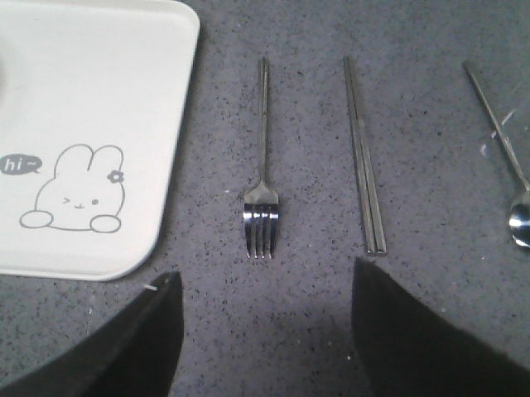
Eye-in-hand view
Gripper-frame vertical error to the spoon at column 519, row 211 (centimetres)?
For the arm to point straight at the spoon at column 519, row 211, its up/down shift in the tool frame is 4.6 cm down.
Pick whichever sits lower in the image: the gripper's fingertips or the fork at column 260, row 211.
The gripper's fingertips are lower in the image.
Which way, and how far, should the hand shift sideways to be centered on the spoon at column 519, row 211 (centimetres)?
Maybe 17.7 cm to the right.
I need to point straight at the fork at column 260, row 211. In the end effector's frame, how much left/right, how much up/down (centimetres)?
In the gripper frame, pointing the fingers straight at the fork at column 260, row 211 calls for a shift of 0.6 cm to the left and 4.3 cm down.
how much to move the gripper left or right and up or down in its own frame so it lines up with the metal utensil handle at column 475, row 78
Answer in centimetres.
Go 18.0 cm to the right and 3.5 cm up.
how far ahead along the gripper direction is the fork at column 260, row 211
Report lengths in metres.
About 0.161 m.
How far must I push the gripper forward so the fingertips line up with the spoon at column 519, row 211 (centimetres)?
Approximately 16.9 cm.
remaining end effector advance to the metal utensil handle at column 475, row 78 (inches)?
Close to 10.7 in.
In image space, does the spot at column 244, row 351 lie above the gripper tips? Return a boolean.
False.
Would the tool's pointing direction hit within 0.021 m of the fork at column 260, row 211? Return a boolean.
False
